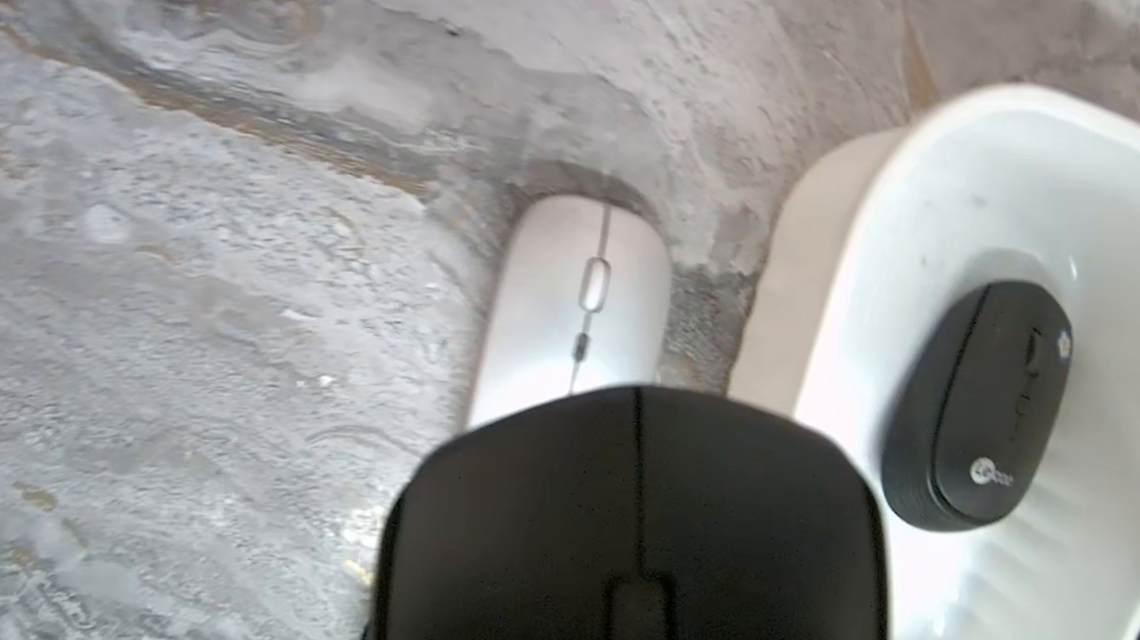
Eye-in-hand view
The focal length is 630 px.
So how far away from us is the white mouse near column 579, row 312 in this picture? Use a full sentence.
Looking through the camera, the white mouse near column 579, row 312 is about 19 cm away.

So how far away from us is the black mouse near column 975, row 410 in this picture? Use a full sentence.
Looking through the camera, the black mouse near column 975, row 410 is about 23 cm away.

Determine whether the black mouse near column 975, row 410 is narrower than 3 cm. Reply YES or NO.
NO

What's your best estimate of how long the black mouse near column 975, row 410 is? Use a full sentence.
Measured end to end, the black mouse near column 975, row 410 is approximately 9 cm.

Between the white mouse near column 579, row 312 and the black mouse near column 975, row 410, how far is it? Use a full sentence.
The real-world distance between the black mouse near column 975, row 410 and the white mouse near column 579, row 312 is approximately 15 cm.

